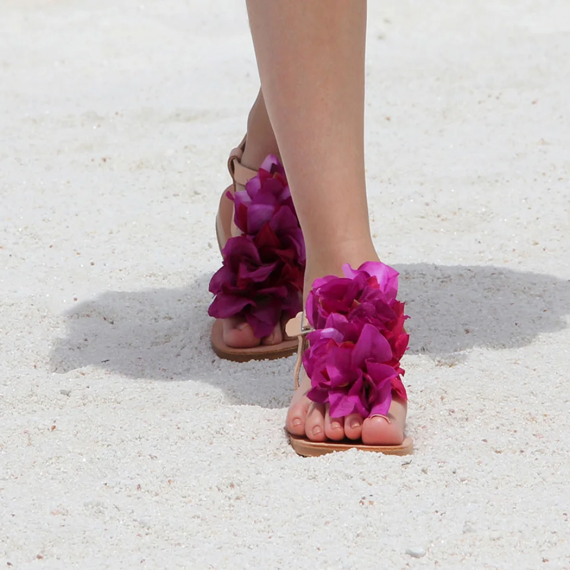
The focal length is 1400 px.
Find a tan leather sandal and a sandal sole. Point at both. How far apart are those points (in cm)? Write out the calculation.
Tan leather sandal: pixel (257, 258), depth ≈ 117.5 cm
Sandal sole: pixel (344, 446), depth ≈ 97.4 cm
Offset in the image plane ≈ 15.0 cm
Depth offset = 117.5 - 97.4 = 20.1 cm
Straight-line distance = sqrt(offset in the image plane^2 + depth offset^2) = sqrt(15.0^2 + 20.1^2) = 25.1 cm
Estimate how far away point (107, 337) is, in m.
1.21
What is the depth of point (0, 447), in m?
0.99
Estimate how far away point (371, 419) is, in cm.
97.4
